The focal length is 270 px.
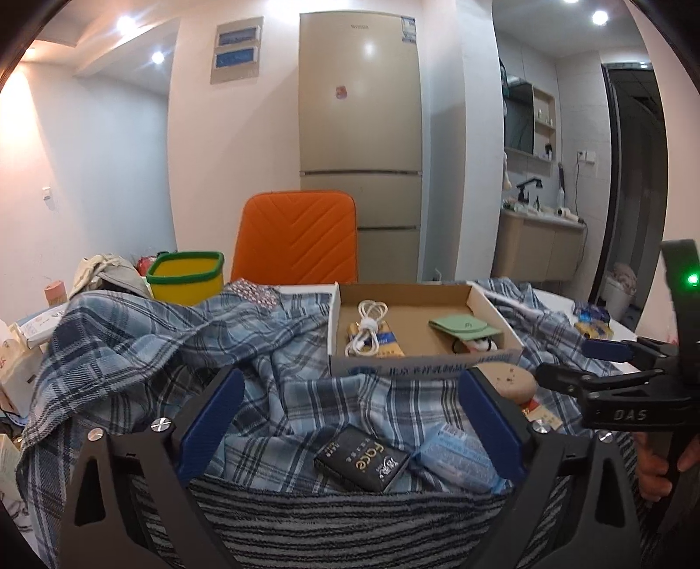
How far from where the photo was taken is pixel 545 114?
128.4cm

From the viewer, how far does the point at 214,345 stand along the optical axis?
10.26 inches

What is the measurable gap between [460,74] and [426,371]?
1428 millimetres

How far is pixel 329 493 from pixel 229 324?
240mm

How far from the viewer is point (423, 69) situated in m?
1.224

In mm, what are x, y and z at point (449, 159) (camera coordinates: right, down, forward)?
(544, -710, 1248)

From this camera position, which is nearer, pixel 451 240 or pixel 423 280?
pixel 451 240

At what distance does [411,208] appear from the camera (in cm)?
110.4

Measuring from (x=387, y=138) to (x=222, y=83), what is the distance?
114.7 centimetres

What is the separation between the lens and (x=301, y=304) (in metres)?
0.452

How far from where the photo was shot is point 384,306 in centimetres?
36.6

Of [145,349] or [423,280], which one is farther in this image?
[423,280]

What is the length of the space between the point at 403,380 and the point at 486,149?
4.221ft

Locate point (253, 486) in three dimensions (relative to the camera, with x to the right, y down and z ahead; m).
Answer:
(-0.078, 0.159, 0.167)

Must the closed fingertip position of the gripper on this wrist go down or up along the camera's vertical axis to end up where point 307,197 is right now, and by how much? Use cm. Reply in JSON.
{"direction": "up", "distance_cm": 28.8}

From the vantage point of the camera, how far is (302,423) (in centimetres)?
24.0

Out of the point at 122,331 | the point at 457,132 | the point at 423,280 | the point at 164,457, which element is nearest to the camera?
the point at 164,457

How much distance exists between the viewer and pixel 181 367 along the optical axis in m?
0.239

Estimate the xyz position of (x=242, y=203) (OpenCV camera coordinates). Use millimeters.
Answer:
(-649, -543, 1492)

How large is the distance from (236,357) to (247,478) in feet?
0.429

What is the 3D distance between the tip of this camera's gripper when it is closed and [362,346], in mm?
177

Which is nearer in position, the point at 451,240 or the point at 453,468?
the point at 453,468

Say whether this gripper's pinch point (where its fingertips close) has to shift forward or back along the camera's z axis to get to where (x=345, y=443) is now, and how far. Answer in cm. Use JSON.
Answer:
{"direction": "forward", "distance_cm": 6.6}

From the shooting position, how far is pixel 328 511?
0.129 meters

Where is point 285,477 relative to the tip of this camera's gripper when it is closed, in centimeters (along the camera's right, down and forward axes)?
(-5.2, 11.9, 4.9)

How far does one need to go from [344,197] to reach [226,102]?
4.202ft

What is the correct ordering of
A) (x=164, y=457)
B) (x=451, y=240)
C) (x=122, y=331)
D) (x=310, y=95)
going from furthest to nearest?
(x=451, y=240) > (x=310, y=95) > (x=122, y=331) > (x=164, y=457)
